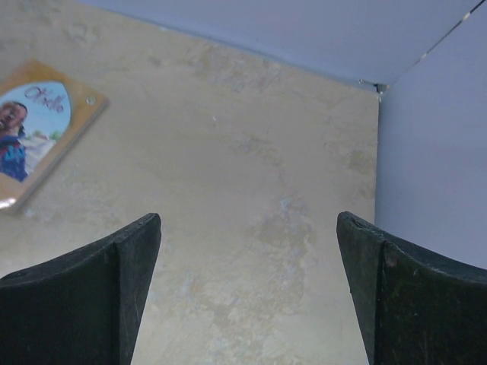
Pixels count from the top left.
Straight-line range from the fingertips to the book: forty centimetres.
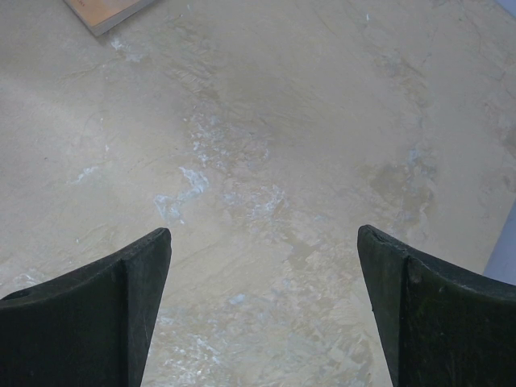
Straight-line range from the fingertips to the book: twenty-eight centimetres.
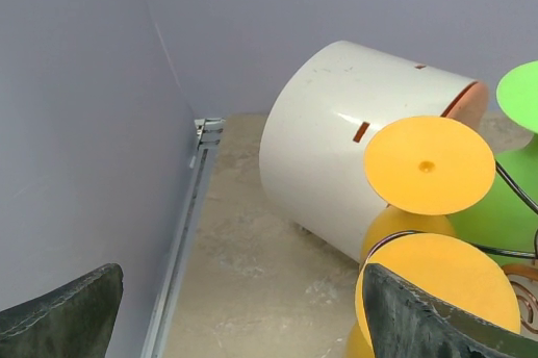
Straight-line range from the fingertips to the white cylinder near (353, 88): thirty-two centimetres.
